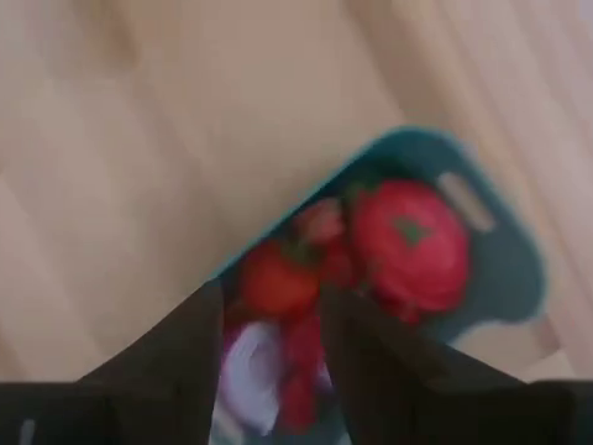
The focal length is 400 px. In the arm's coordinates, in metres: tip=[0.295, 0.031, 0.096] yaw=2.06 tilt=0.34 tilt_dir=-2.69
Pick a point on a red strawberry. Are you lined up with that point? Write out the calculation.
Red strawberry: pixel (281, 283)
Spot straight below the gripper: (261, 263)
Gap right in the image ≈ 0.008 m
Gap up in the image ≈ -0.009 m
Image right, in the arm's axes = (cos(yaw), sin(yaw)) = (cos(2.06), sin(2.06)) = (-0.470, 0.883)
Image up, in the arm's axes = (-sin(yaw), cos(yaw)) = (-0.883, -0.470)
Move = gap right × image right + gap up × image up = 0.008 × (-0.470, 0.883) + (-0.009) × (-0.883, -0.470) = (0.004, 0.011) m
Goal = tip + move = (0.295, 0.031) + (0.004, 0.011) = (0.299, 0.042) m
Distance to move = √(0.004² + 0.011²) = 0.012 m
Lined up (within 0.02 m)? 0.012 < 0.02, so yes
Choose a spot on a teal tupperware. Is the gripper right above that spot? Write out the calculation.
Teal tupperware: pixel (418, 153)
Spot straight below the gripper: (261, 263)
Gap right in the image ≈ 0.067 m
Gap up in the image ≈ 0.048 m
Image right, in the arm's axes = (cos(yaw), sin(yaw)) = (cos(2.06), sin(2.06)) = (-0.470, 0.883)
Image up, in the arm's axes = (-sin(yaw), cos(yaw)) = (-0.883, -0.470)
Move = gap right × image right + gap up × image up = 0.067 × (-0.470, 0.883) + 0.048 × (-0.883, -0.470) = (-0.074, 0.037) m
Goal = tip + move = (0.295, 0.031) + (-0.074, 0.037) = (0.221, 0.068) m
Distance to move = √((-0.074)² + 0.037²) = 0.083 m
Lined up (within 0.02 m)? 0.083 ≥ 0.02, so no
